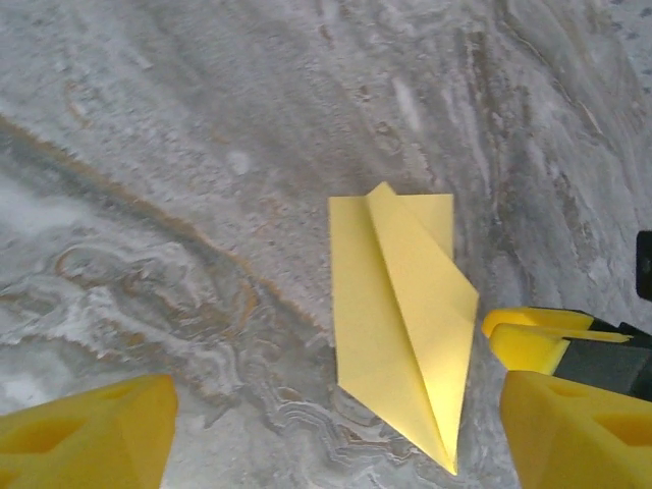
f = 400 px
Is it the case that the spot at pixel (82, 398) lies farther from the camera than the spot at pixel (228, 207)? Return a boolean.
False
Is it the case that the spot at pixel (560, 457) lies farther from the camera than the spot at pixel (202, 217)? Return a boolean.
False
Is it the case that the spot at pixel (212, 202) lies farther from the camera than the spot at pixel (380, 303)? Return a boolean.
False
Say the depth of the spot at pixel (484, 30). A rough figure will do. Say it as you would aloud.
Two hundred seventy-nine millimetres
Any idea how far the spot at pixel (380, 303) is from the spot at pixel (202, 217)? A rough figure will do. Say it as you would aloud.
One hundred eleven millimetres
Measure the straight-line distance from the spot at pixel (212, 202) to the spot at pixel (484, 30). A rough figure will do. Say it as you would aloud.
Two hundred thirty-three millimetres
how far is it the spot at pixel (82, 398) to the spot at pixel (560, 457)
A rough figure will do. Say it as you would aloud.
Ninety millimetres
